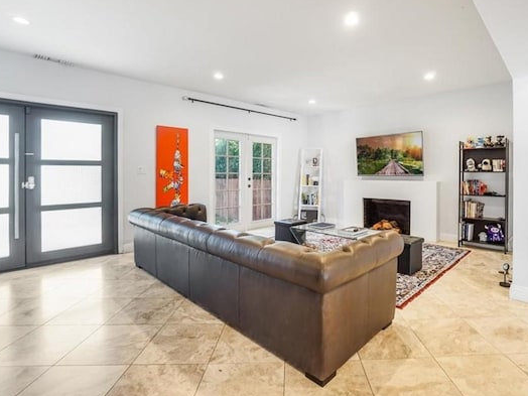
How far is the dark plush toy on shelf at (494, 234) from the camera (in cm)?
470.3
